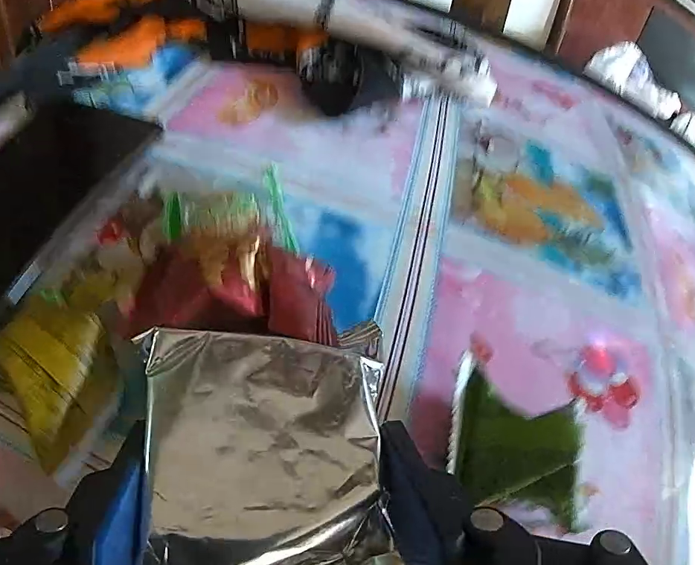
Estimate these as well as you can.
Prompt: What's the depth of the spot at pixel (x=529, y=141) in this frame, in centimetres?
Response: It's 29.4 centimetres away.

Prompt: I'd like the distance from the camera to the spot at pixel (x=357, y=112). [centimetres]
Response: It's 26.0 centimetres away.

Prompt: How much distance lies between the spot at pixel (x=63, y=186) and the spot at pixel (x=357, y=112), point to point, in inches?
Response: It comes to 6.6 inches.

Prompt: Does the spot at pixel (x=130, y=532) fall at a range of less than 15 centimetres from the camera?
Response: Yes

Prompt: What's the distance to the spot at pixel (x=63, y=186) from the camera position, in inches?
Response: 6.7 inches or so.

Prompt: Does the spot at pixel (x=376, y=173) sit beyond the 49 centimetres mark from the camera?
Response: No

